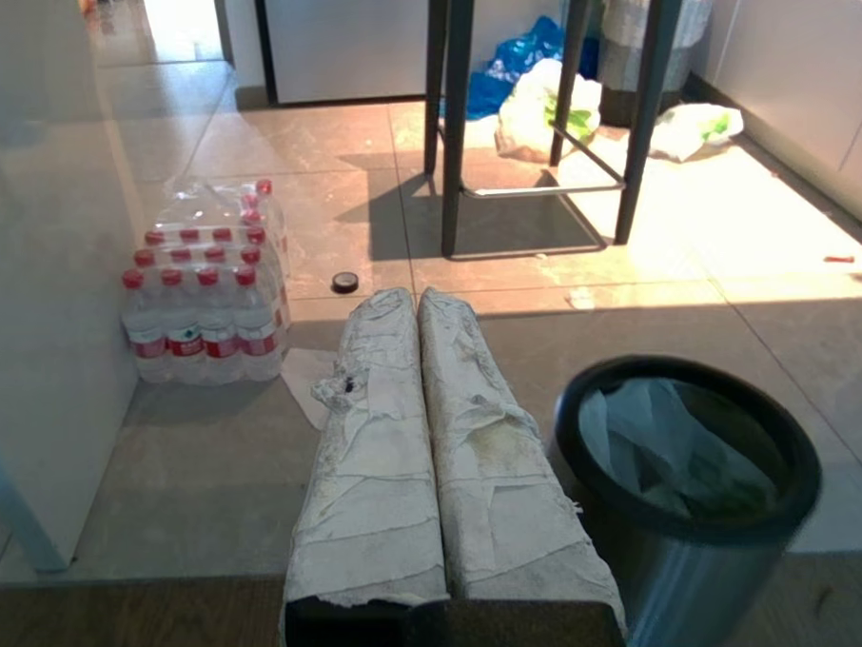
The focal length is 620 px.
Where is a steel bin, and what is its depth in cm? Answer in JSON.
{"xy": [687, 561], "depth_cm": 47.7}
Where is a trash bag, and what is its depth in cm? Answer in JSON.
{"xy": [649, 457], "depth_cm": 63.9}
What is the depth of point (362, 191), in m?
1.64
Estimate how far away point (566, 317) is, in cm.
118.8
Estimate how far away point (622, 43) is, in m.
1.71
